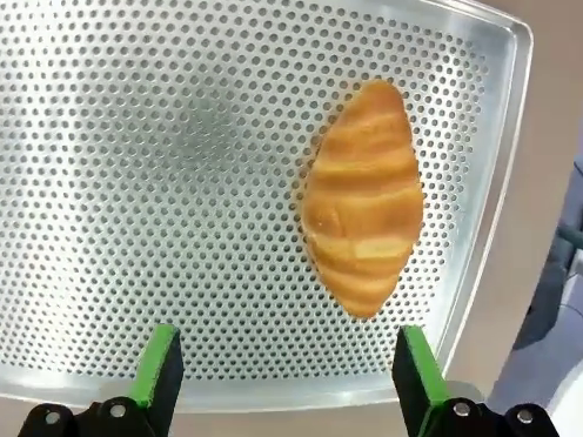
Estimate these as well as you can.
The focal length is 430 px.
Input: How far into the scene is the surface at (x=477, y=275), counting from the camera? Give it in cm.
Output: 29.7 centimetres
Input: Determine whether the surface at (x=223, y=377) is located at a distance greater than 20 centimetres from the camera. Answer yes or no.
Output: yes
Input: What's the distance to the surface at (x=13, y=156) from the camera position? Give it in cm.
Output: 21.5 centimetres
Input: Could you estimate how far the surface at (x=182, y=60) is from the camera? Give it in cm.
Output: 21.8 centimetres
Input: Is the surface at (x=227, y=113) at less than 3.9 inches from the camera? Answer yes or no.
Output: no
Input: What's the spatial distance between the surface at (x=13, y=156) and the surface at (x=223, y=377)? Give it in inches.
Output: 8.2 inches
